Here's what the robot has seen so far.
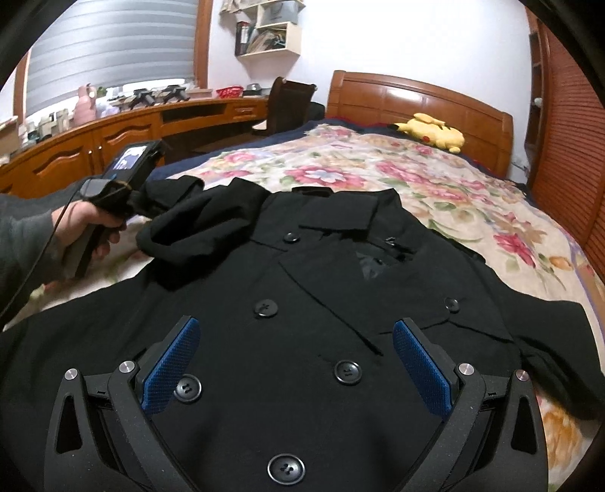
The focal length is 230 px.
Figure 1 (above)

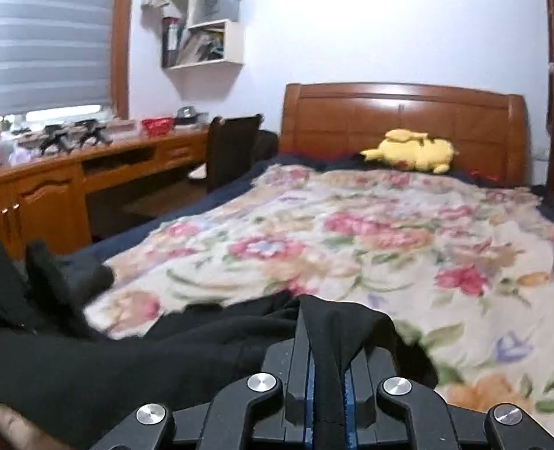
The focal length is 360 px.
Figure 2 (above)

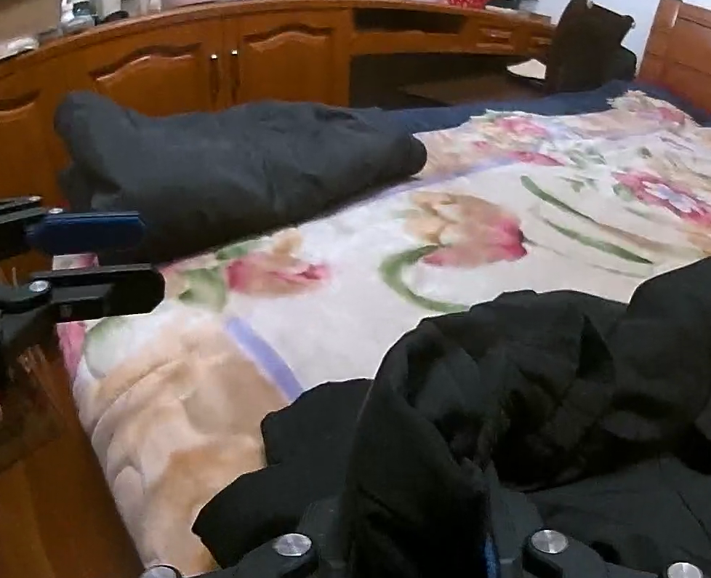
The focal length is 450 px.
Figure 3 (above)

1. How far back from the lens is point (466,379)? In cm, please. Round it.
13 centimeters
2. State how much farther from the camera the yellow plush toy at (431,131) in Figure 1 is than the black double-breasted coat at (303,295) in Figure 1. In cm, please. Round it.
91 centimeters
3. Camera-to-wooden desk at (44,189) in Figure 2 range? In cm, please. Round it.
126 centimeters
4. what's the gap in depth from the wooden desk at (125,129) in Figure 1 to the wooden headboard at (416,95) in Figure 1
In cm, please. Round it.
47 centimeters
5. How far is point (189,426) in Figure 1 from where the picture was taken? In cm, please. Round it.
11 centimeters
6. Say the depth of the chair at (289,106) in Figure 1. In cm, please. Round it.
120 centimeters
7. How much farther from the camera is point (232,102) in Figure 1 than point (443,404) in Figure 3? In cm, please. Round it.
121 centimeters
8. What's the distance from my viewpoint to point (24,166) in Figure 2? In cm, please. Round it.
118 centimeters
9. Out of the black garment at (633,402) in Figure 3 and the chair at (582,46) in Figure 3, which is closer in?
the black garment
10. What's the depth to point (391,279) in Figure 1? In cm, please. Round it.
26 centimeters
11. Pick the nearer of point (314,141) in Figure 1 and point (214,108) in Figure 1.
point (314,141) in Figure 1
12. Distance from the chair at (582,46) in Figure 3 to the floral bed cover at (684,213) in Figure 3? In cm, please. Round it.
91 centimeters
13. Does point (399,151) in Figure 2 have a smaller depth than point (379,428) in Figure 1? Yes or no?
no
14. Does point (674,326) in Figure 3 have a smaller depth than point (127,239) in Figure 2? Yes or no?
yes
